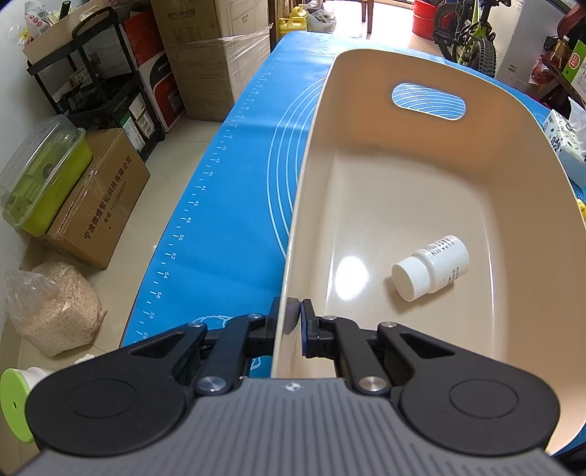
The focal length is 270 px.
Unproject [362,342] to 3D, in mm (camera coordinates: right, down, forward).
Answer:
(22, 33, 83)

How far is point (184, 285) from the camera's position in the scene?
0.715ft

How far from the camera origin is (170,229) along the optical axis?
0.24m

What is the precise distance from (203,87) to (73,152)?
1.703ft

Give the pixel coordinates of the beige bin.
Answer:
[304,205]

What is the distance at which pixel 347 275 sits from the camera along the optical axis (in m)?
0.22

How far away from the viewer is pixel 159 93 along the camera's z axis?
2.698ft

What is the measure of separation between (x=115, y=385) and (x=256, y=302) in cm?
16.5

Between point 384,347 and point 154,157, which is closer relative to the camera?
point 384,347

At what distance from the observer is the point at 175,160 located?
2.920ft

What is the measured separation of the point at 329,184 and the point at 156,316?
193 millimetres

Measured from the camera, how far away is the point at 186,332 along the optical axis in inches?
3.26

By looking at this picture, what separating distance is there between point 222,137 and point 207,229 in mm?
123

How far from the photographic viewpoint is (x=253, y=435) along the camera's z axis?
0.04 metres

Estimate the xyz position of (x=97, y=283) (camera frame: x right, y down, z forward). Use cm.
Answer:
(-60.4, 12.9, 67.7)

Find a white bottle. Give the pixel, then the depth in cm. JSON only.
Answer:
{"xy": [430, 267], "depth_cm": 18.7}

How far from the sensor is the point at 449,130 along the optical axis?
0.23 meters

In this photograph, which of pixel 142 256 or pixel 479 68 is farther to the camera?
pixel 142 256

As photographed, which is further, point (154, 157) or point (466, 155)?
point (154, 157)
